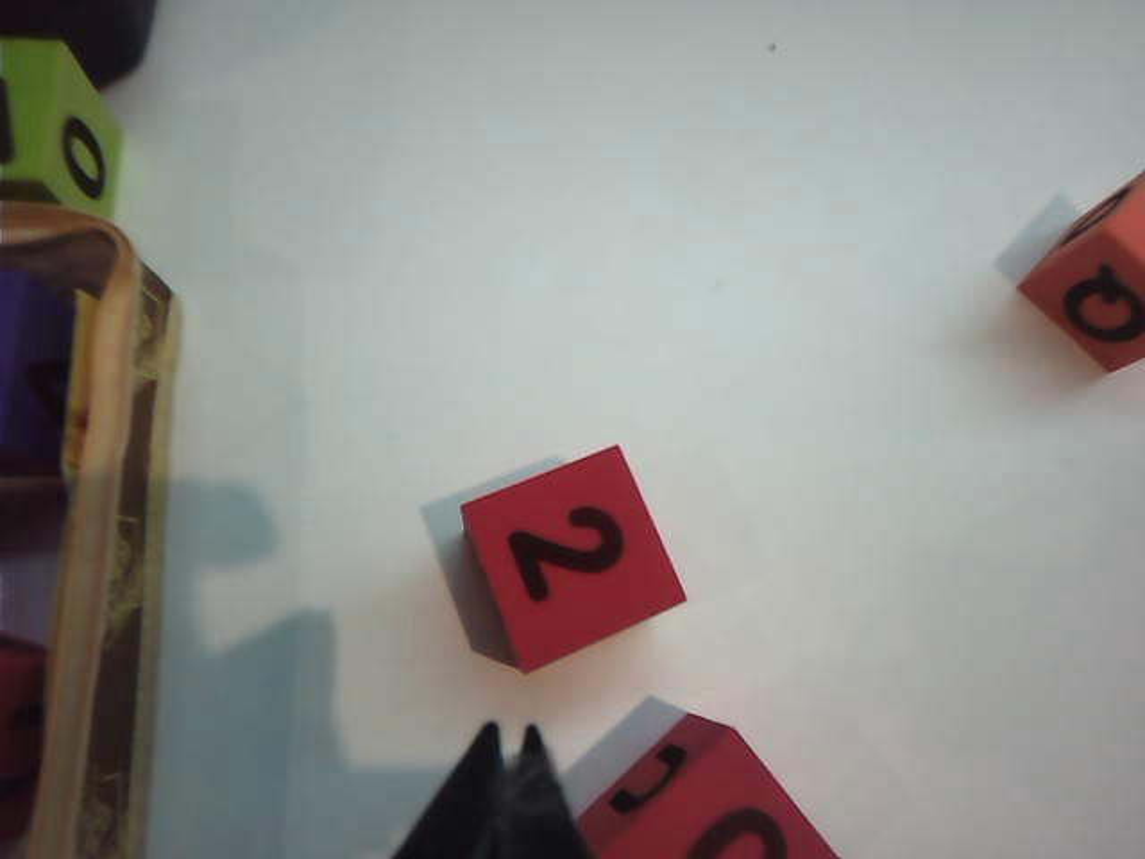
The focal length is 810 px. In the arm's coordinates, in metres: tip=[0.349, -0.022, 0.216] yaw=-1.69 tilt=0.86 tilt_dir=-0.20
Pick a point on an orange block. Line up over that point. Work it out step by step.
Orange block: at (1086, 285)
Where the gripper would land: (501, 738)
Gap right in the picture ≈ 0.213 m
Gap up in the picture ≈ 0.166 m
Picture right, in the arm's axes = (cos(yaw), sin(yaw)) = (cos(-1.69), sin(-1.69)) = (-0.119, -0.993)
Picture up, in the arm's axes = (-sin(yaw), cos(yaw)) = (0.993, -0.119)
Move = gap right × picture right + gap up × picture up = 0.213 × (-0.119, -0.993) + 0.166 × (0.993, -0.119) = (0.139, -0.231) m
New position = tip + move = (0.349, -0.022) + (0.139, -0.231) = (0.488, -0.253) m
Distance to move = √(0.139² + (-0.231)²) = 0.270 m
Lined up to begin with (within 0.02 m)? 0.270 ≥ 0.02, so no
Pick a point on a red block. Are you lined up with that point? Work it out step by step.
Red block: at (575, 562)
Where the gripper would land: (501, 738)
Gap right in the picture ≈ 0.017 m
Gap up in the picture ≈ 0.047 m
Picture right, in the arm's axes = (cos(yaw), sin(yaw)) = (cos(-1.69), sin(-1.69)) = (-0.119, -0.993)
Picture up, in the arm's axes = (-sin(yaw), cos(yaw)) = (0.993, -0.119)
Move = gap right × picture right + gap up × picture up = 0.017 × (-0.119, -0.993) + 0.047 × (0.993, -0.119) = (0.045, -0.022) m
New position = tip + move = (0.349, -0.022) + (0.045, -0.022) = (0.394, -0.044) m
Distance to move = √(0.045² + (-0.022)²) = 0.050 m
Lined up (within 0.02 m)? 0.050 ≥ 0.02, so no
